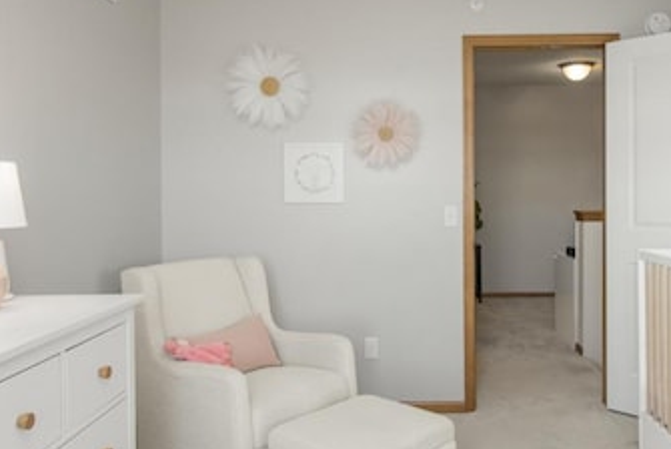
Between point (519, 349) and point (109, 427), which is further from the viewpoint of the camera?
point (519, 349)

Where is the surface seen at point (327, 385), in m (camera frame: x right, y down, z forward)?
(-0.02, 0.64, 2.35)

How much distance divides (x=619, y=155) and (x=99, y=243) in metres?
2.55

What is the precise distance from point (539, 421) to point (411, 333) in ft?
2.63

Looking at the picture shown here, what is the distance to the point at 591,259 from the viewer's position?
3985mm

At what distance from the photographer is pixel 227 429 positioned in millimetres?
2090

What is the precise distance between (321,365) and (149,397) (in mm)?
681

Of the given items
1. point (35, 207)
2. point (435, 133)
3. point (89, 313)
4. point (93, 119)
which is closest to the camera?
point (89, 313)

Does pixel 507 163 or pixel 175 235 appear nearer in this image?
pixel 175 235

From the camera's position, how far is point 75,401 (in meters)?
1.48

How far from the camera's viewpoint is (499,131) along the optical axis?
21.4ft

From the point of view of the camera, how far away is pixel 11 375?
126cm

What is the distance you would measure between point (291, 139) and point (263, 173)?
241 millimetres

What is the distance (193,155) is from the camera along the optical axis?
3.26m

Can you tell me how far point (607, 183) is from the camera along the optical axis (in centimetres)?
300

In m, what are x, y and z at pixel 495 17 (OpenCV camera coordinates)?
(0.87, -1.12, 3.06)

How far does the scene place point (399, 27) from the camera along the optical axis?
311cm

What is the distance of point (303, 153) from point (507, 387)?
1.86 m

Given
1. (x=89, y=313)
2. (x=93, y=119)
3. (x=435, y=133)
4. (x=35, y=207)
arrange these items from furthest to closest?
(x=435, y=133) → (x=93, y=119) → (x=35, y=207) → (x=89, y=313)

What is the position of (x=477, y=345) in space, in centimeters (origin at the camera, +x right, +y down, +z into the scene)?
(112, 94, 448)

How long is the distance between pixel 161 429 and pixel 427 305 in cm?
148

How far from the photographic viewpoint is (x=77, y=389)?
58.4 inches
